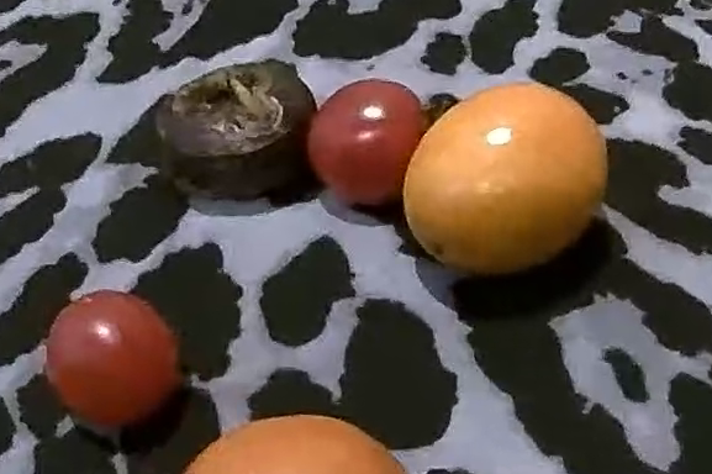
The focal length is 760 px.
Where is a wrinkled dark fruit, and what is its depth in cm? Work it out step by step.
Location: (233, 126)
Opposite edges: (163, 143), (310, 122)
Size in the image = √((310 - 163)² + (143 - 122)²) = 148 px
Real size ≈ 3.6 cm
Depth = focal length · real size / size in the image = 760 · 3.6 / 148 = 18.5 cm
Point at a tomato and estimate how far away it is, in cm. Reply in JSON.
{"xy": [365, 141], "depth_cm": 16.3}
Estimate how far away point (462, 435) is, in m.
0.136
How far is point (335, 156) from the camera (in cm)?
16.7
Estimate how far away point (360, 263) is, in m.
0.167
